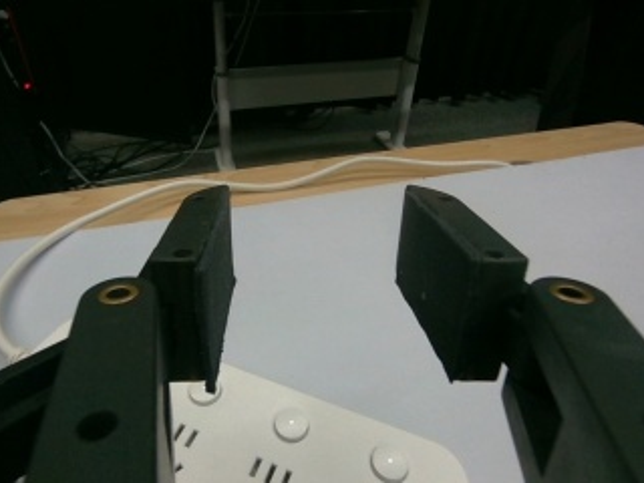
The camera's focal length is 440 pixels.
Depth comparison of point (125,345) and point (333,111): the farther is point (333,111).
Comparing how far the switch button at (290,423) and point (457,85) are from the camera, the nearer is the switch button at (290,423).
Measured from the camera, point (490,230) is 93 mm away.
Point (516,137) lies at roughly 567 mm from the camera.
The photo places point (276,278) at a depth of 308 mm.
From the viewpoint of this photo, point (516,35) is 2620 mm away.
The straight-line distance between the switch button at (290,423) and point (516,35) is 2972 mm.
